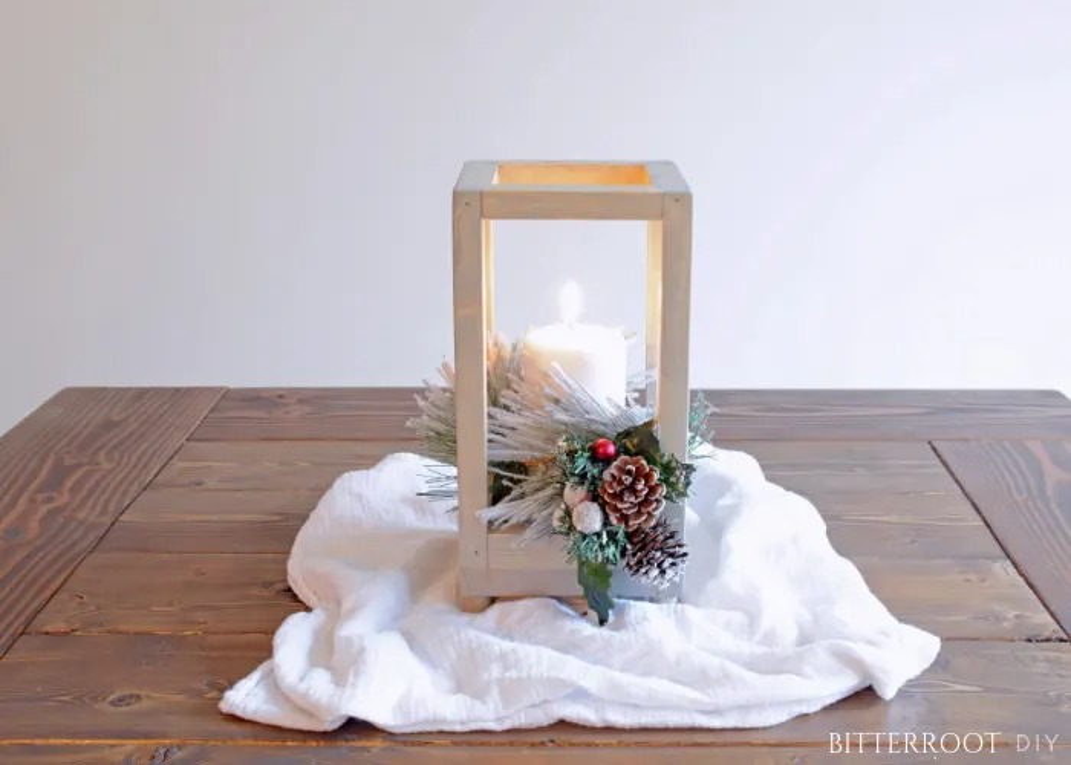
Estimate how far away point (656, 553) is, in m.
0.916
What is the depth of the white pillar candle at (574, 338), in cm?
97.9
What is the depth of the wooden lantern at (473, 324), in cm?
90.8
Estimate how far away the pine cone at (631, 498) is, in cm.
90.1
